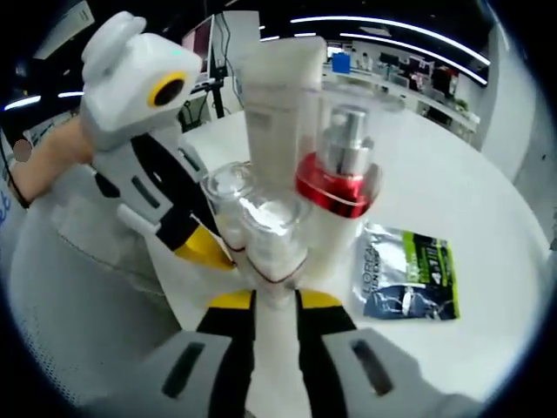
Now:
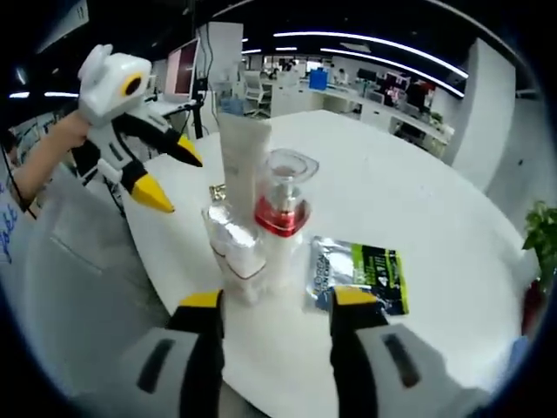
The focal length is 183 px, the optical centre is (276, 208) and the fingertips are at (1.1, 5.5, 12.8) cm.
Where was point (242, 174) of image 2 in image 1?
[278, 122]
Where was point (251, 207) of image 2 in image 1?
[291, 171]
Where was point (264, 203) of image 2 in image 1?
[314, 163]
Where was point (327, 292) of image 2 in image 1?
[378, 294]
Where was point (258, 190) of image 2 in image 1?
[304, 146]
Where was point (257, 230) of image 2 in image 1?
[298, 205]
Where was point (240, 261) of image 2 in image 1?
[270, 255]
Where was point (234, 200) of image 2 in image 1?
[262, 166]
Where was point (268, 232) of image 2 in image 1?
[318, 209]
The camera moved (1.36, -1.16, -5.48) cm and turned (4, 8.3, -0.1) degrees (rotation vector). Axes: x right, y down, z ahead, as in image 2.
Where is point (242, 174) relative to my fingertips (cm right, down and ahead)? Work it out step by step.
Same point in image 1: (278, 122)
Lens distortion: too large to triangulate
Depth by eye ≈ 14.7 cm
Right of the camera = (x - centre x) × depth / focal length = (242 - 276) × 14.7 / 183 = -2.7 cm
Down from the camera = (y - centre y) × depth / focal length = (174 - 208) × 14.7 / 183 = -2.7 cm
From the fingertips = (right, down, depth) - fingertips = (-2.7, -2.7, 14.7) - (1.1, 5.5, 12.8) = (-3.8, -8.2, 1.9) cm
Would the fingertips close on that exact spot? no
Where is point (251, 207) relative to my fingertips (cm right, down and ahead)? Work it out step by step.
Same point in image 1: (291, 171)
Lens distortion: small
With the camera's turn undone = (291, 171) rotated by (-4, -8.3, 0.1) degrees = (264, 184)
Disparity in y = 184 - 207 = -23 px
Pixels from centre = 184 - 208 = -24 px
Depth = (focal length × move down - pixels from centre × move ahead) / disparity = (183 × (-1.16) - (-24) × (-5.48)) / (-23) = (-212.28 - 131.52) / (-23) = -343.8 / (-23) = 14.9 cm
Right of the camera = (x - centre x) × depth / focal length = (251 - 276) × 14.9 / 183 = -2.0 cm
Down from the camera = (y - centre y) × depth / focal length = (207 - 208) × 14.9 / 183 = -0.1 cm
From the fingertips = (right, down, depth) - fingertips = (-2.0, -0.1, 14.9) - (1.1, 5.5, 12.8) = (-3.1, -5.6, 2.1) cm
Would the fingertips close on that exact spot? no
